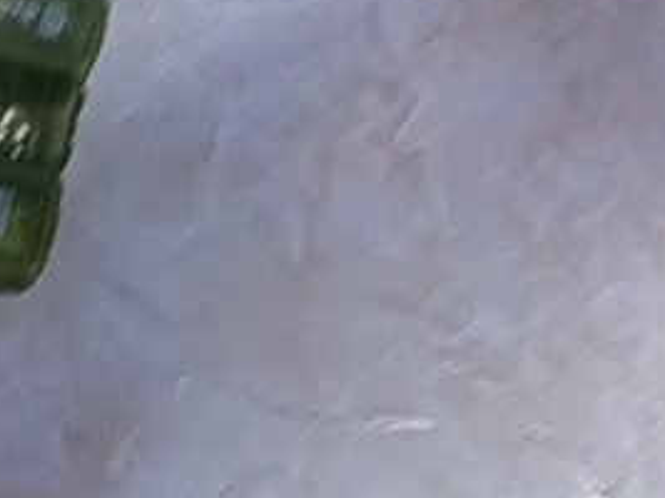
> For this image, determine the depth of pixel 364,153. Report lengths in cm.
27.2 cm
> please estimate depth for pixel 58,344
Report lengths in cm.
21.5 cm
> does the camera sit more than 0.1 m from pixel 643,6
Yep
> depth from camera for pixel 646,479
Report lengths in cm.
25.6 cm
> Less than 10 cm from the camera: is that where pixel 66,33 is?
Nope
